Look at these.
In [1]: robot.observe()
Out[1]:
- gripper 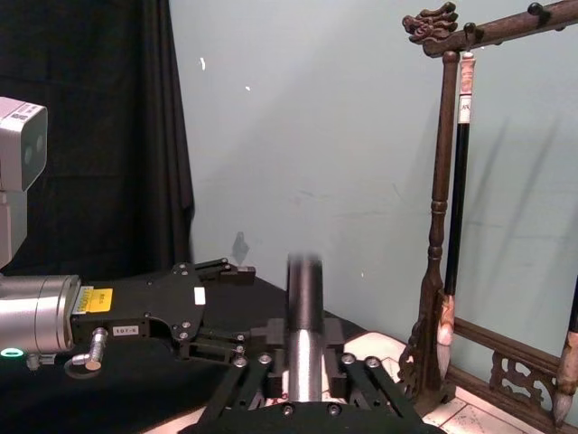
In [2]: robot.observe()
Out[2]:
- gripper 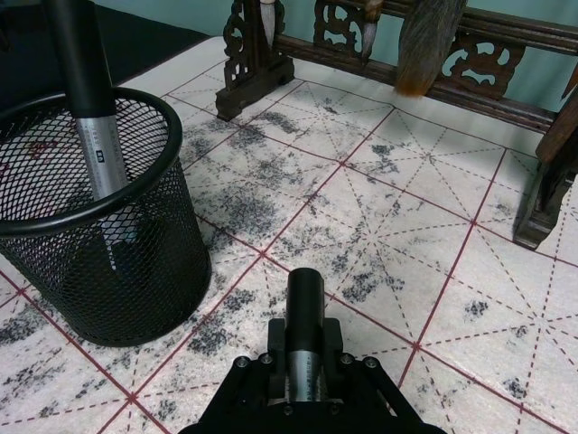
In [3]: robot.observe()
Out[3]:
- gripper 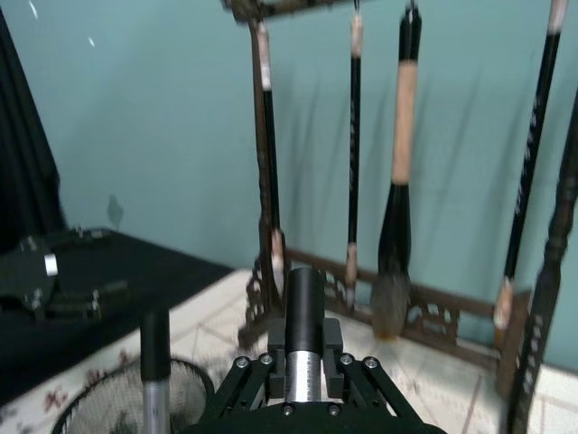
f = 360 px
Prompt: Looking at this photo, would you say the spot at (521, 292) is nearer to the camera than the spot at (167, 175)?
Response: yes

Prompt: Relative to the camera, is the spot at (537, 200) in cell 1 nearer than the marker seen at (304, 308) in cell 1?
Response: no

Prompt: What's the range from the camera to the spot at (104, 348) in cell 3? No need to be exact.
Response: 410 millimetres

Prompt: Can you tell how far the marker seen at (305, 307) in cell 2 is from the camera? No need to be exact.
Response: 154 millimetres

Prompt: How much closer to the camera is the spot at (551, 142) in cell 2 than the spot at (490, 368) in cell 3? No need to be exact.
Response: 61 millimetres

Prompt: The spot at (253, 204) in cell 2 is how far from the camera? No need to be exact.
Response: 249 millimetres

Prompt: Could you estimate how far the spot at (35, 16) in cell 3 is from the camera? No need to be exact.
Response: 726 millimetres

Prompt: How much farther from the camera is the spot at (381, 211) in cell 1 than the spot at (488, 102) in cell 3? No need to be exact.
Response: 158 millimetres

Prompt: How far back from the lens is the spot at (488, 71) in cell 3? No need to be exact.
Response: 322 millimetres

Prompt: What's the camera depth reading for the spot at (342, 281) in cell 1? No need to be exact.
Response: 553 millimetres

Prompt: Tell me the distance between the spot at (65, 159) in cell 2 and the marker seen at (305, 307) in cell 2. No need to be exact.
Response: 147 millimetres

